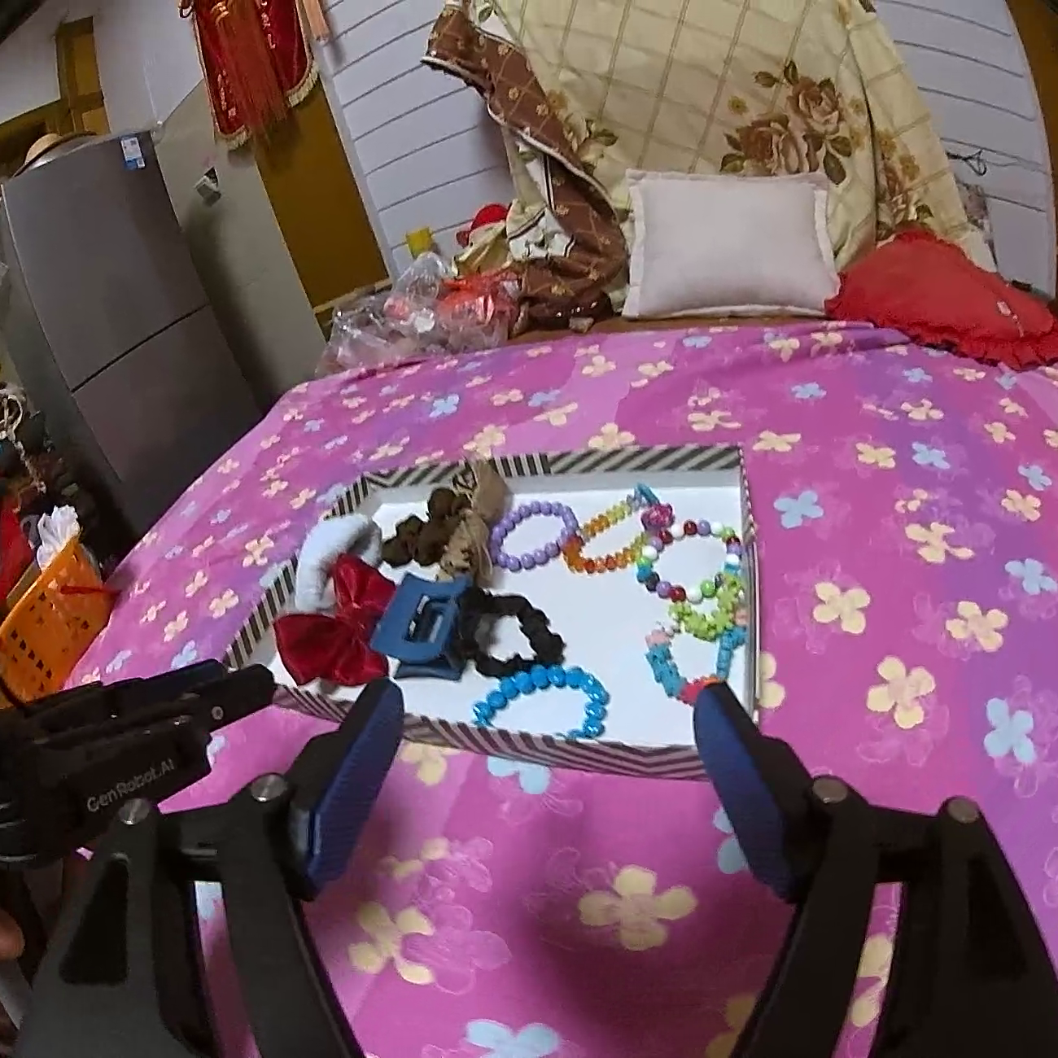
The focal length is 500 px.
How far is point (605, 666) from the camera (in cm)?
26.3
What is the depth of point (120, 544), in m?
1.056
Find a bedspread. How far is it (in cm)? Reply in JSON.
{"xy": [491, 927], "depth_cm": 17.0}
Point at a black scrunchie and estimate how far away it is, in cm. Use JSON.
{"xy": [478, 608], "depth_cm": 29.1}
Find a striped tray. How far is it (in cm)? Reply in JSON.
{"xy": [658, 762], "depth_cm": 19.1}
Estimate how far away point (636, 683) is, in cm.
25.0
